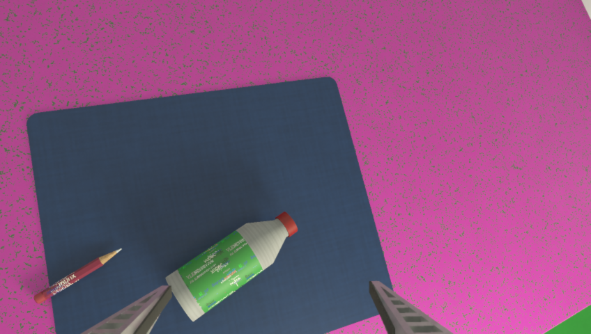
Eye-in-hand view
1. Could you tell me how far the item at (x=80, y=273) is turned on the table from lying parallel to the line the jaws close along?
33°
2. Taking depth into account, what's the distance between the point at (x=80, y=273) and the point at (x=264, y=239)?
0.209 m
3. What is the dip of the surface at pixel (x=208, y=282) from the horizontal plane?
2°
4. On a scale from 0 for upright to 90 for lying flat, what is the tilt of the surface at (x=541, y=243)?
90°
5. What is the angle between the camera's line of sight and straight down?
20°
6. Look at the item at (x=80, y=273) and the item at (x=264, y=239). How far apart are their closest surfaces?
0.064 m
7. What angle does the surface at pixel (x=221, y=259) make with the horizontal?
23°
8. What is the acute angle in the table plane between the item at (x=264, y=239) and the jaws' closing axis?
34°
